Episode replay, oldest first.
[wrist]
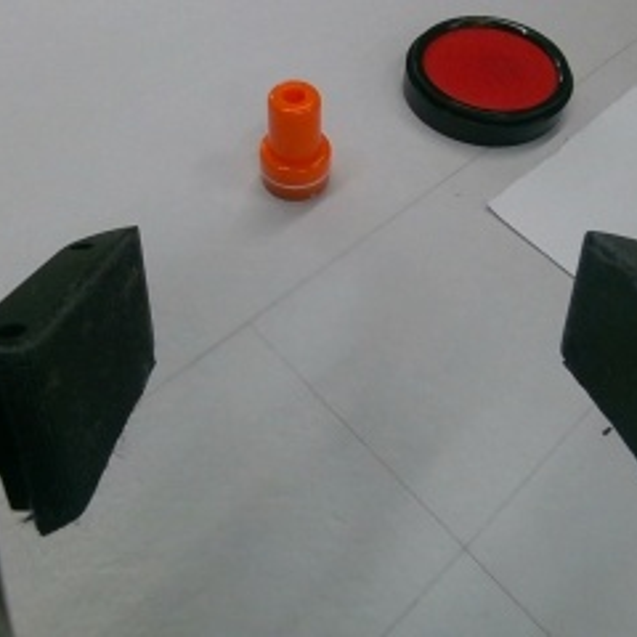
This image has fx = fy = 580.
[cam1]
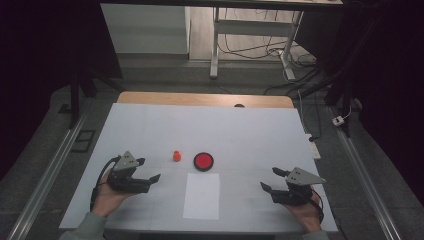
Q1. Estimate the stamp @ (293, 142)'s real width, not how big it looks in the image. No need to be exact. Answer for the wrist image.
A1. 0.02 meters or so.

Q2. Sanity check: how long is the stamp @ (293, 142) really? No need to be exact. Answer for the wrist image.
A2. It measures roughly 0.04 meters.

